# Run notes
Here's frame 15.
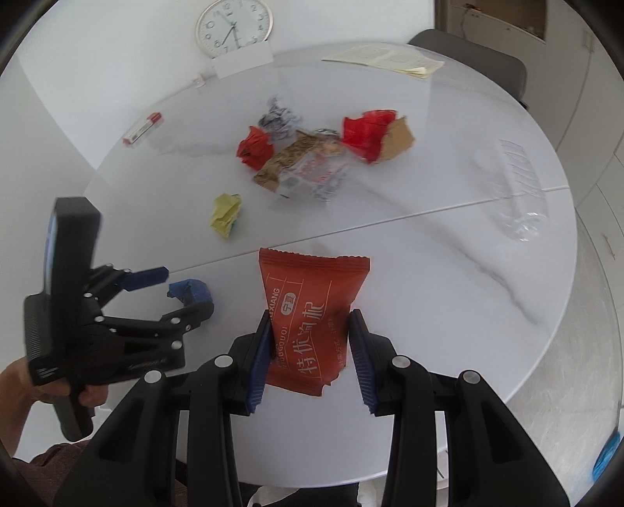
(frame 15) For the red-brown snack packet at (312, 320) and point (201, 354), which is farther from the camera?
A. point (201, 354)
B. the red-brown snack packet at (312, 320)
A
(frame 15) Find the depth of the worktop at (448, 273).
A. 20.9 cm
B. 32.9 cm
A
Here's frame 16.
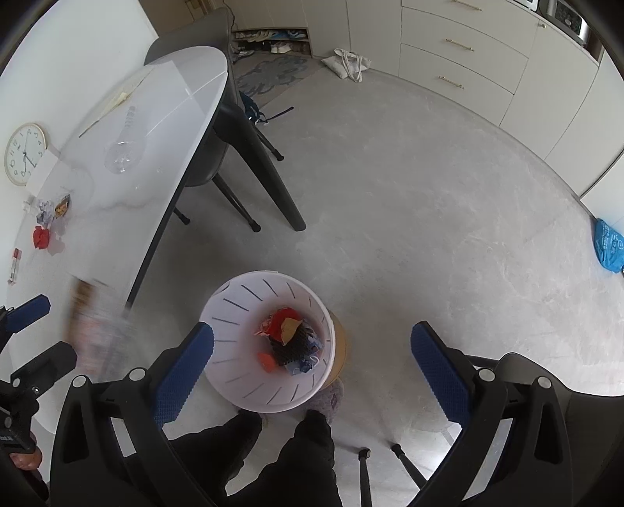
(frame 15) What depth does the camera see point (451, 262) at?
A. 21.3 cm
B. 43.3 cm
A
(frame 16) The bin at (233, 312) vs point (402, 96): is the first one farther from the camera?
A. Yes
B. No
B
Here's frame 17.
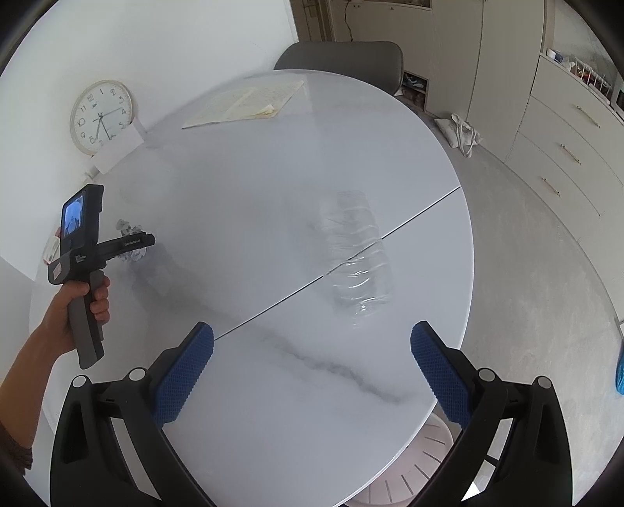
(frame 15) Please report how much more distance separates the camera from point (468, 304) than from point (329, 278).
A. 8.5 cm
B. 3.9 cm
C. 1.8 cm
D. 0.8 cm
A
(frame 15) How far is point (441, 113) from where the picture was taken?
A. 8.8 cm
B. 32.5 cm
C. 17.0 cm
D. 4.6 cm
B
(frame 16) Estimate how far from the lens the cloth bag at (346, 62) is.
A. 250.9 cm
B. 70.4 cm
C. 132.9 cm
C
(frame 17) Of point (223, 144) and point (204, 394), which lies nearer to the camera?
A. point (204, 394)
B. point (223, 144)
A
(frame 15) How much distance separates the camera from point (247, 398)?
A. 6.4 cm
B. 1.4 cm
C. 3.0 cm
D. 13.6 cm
A
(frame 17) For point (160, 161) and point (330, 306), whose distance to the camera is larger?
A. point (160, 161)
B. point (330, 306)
A
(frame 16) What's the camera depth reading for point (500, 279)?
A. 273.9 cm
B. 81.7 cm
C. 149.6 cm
B
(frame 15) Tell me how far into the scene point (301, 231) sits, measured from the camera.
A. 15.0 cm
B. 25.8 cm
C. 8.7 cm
B
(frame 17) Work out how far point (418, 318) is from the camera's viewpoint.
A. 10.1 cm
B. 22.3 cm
B
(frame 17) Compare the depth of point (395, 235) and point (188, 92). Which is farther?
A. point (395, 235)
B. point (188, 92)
B
